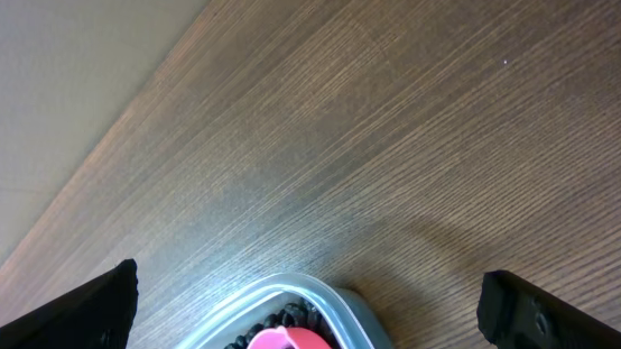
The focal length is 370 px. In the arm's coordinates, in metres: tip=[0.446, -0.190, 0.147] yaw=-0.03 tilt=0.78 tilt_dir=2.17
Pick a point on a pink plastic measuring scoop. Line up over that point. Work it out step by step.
Pink plastic measuring scoop: at (280, 338)
Spot straight below the gripper: (439, 246)
Offset right in the image: about -0.083 m
Offset up in the image: about -0.054 m
Image right, in the arm's axes = (cos(yaw), sin(yaw)) = (cos(-0.03), sin(-0.03)) = (1.000, -0.030)
Image up, in the arm's axes = (-sin(yaw), cos(yaw)) = (0.030, 1.000)
Move = offset right * image right + offset up * image up = -0.083 * (1.000, -0.030) + (-0.054) * (0.030, 1.000) = (-0.085, -0.052) m
Target = tip + move = (0.446, -0.190) + (-0.085, -0.052) = (0.361, -0.242) m
Distance to move = sqrt((-0.085)^2 + (-0.052)^2) = 0.100 m
Already lined up (within 0.02 m)? 0.100 >= 0.02, so no
